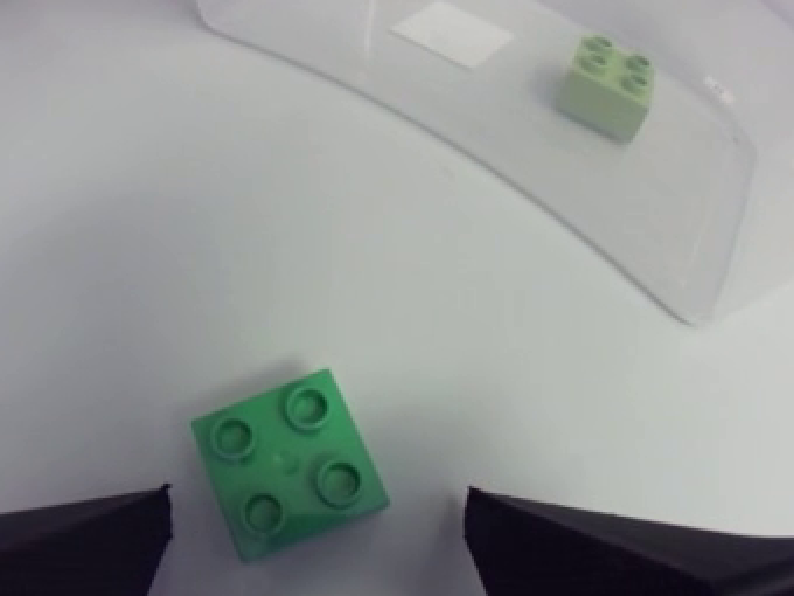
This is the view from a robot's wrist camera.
the green brick seen at (288, 459) measured width: 3.1 cm
